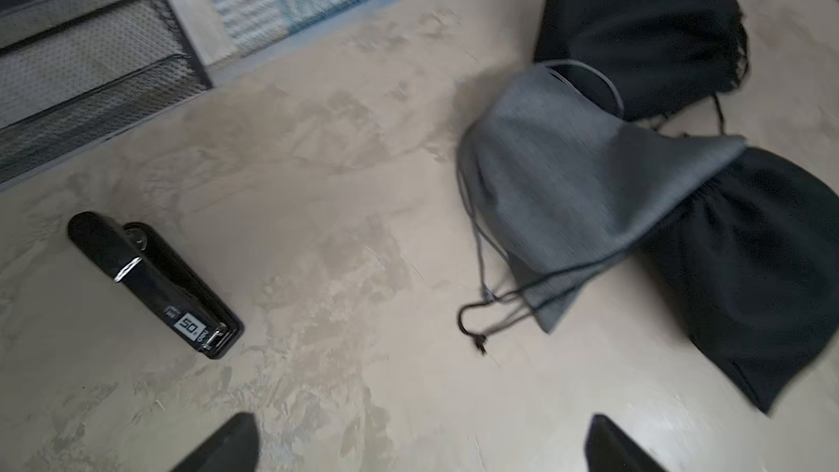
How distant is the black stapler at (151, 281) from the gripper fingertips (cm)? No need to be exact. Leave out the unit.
28

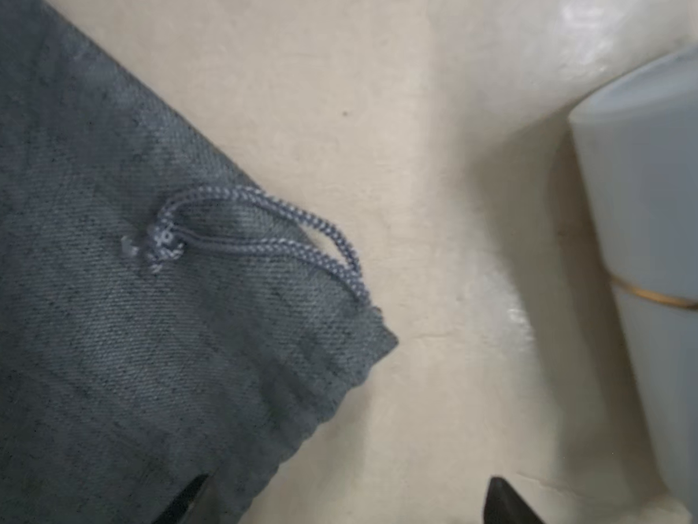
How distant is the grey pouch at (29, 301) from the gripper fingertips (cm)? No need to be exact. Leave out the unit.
10

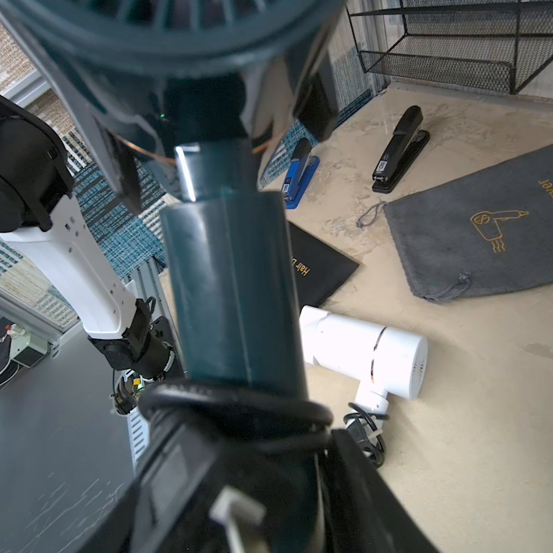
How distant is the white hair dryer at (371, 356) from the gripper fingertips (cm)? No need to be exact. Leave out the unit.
29

